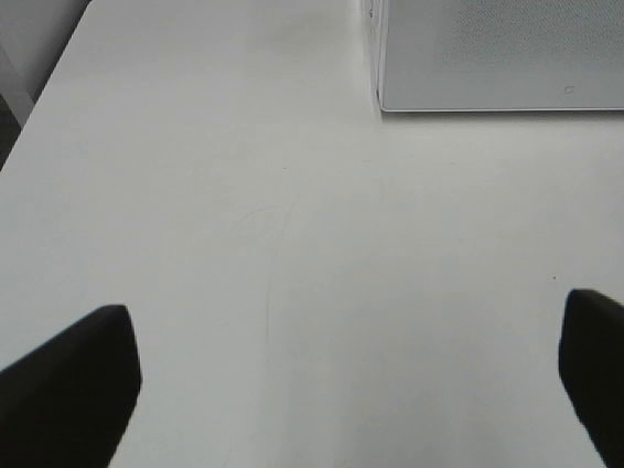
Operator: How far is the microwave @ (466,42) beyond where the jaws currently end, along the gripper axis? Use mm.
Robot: 393 mm.
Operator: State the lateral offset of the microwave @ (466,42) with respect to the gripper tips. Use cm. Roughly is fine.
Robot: Right by 11 cm.
